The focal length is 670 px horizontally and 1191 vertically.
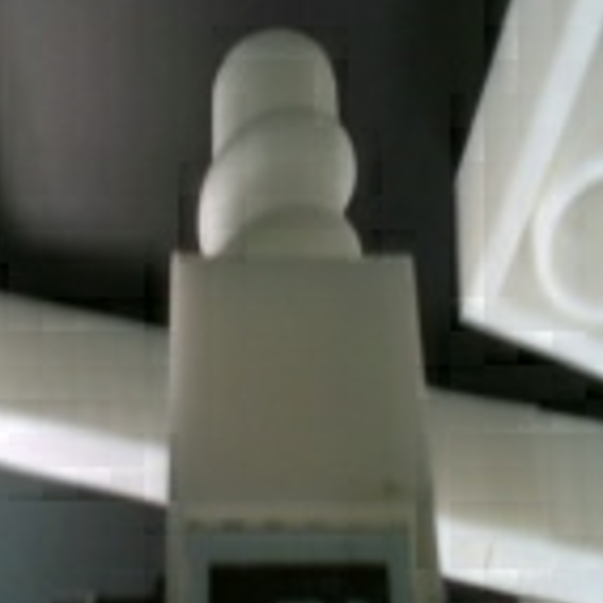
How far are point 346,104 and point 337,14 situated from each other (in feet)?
0.06

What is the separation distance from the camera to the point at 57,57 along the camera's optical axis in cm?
19.5

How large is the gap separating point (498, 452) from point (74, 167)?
0.500 ft

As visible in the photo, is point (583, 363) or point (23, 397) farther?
point (23, 397)

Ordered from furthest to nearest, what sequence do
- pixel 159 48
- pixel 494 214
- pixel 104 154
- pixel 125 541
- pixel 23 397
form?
pixel 125 541 > pixel 23 397 > pixel 104 154 > pixel 159 48 > pixel 494 214

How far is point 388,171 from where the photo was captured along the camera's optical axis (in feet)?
0.66

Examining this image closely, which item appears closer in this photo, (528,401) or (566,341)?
(566,341)

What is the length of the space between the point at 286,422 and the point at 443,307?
0.15m

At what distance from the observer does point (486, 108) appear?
0.592 feet

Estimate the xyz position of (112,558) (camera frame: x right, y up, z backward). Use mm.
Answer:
(-95, -73, -332)

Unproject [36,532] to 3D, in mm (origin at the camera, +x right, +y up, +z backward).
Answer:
(-133, -66, -330)

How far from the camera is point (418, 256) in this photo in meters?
0.21

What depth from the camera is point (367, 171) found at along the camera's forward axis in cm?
20.1

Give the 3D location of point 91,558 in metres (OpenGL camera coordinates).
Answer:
(-0.107, -0.073, -0.335)

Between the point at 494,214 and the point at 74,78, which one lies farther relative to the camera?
the point at 74,78

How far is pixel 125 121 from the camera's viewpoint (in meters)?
0.20

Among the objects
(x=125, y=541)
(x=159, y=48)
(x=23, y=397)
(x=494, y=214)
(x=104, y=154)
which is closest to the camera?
(x=494, y=214)

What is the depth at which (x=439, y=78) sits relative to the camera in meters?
0.18

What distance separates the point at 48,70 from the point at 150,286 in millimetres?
58

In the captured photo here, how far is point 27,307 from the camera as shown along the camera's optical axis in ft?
0.81

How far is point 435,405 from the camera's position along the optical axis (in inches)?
9.47

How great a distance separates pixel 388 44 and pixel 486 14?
2.5 centimetres
